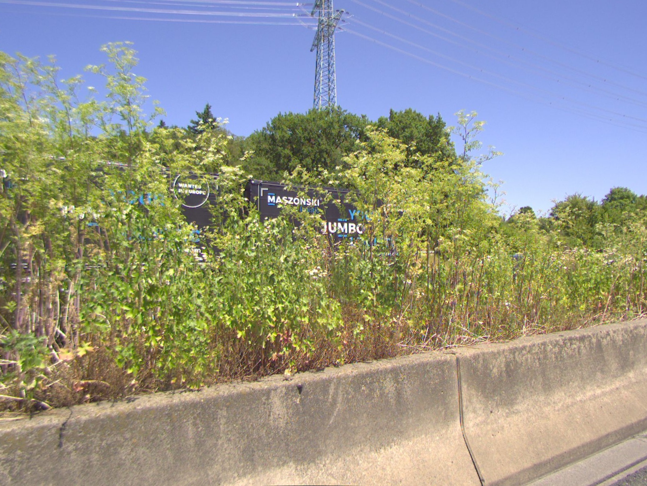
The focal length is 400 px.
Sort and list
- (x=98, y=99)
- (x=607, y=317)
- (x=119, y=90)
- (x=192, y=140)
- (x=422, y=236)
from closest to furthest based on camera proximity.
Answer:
1. (x=119, y=90)
2. (x=98, y=99)
3. (x=192, y=140)
4. (x=422, y=236)
5. (x=607, y=317)

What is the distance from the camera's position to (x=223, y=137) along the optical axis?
2639 millimetres

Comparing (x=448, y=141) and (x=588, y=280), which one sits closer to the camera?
(x=448, y=141)

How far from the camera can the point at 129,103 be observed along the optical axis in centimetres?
215

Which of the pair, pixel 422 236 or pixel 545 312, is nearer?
pixel 422 236

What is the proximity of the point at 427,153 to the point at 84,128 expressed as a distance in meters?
2.52

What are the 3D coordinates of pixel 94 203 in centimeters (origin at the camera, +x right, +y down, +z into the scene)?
(-146, -24, 250)

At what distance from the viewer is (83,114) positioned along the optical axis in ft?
6.79

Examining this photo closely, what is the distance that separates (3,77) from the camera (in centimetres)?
207

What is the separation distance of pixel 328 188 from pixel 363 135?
57cm

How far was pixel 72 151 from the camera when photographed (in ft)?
7.89

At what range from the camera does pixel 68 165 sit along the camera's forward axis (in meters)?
2.38

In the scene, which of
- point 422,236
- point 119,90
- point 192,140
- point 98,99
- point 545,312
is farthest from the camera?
point 545,312

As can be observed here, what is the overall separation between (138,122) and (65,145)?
711 mm

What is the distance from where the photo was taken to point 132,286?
256 centimetres

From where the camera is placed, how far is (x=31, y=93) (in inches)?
86.0

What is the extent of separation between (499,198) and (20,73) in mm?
3391

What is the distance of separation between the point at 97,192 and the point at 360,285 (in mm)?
1734

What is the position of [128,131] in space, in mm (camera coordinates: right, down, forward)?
(-1056, -579, 2135)

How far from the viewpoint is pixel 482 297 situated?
3654 millimetres

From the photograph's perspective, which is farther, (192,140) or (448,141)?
(448,141)

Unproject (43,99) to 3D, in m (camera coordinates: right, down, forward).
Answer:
(-1.65, -0.81, 2.31)

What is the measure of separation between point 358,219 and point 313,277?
57 centimetres
